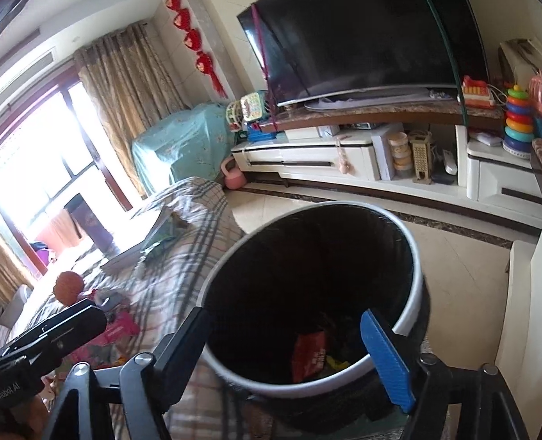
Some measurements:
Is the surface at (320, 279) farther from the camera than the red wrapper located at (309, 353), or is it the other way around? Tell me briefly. The surface at (320, 279), I'd say.
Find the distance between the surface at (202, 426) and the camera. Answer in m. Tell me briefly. The camera is 0.133 meters from the surface at (202, 426).
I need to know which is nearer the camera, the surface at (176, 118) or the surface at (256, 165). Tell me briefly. The surface at (256, 165) sits closer.
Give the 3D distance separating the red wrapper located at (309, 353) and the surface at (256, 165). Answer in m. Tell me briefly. 1.528 meters
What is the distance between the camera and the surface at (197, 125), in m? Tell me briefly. Approximately 1.779 meters.
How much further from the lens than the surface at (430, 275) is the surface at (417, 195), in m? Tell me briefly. The surface at (417, 195) is 0.235 meters farther back.
